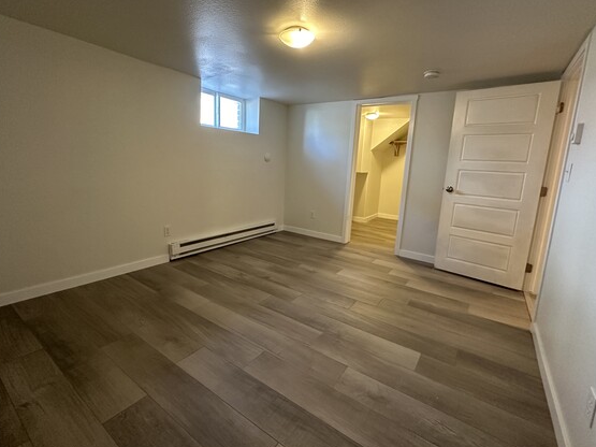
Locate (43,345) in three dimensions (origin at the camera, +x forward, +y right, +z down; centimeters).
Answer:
(168, -158, 75)

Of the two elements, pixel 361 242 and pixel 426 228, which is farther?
pixel 361 242

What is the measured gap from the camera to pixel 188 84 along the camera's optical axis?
114 inches

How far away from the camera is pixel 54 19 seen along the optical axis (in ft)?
5.87

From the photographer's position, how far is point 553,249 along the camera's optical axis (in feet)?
5.91

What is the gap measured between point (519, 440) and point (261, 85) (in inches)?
142

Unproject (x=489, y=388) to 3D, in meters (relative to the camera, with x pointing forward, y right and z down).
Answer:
(1.52, 1.07, 0.91)

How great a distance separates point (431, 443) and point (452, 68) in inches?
109

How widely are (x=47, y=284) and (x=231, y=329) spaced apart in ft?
5.52

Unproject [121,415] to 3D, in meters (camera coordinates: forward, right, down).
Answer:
(1.27, -0.81, 0.88)

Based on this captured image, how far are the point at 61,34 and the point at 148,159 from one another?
114 cm

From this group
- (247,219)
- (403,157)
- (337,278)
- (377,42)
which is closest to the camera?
(377,42)

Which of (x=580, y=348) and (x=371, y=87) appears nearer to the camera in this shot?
(x=580, y=348)

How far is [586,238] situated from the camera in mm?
1292

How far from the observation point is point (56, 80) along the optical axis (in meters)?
2.04

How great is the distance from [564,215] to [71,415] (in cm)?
295

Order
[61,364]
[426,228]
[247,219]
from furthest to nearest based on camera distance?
[247,219]
[426,228]
[61,364]

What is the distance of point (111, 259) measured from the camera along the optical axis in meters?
2.62

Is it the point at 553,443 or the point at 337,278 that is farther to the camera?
the point at 337,278

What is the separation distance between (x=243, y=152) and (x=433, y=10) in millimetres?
2777

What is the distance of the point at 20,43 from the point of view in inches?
72.8

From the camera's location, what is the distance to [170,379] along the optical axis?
4.85 ft

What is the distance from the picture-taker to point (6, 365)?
4.98 feet
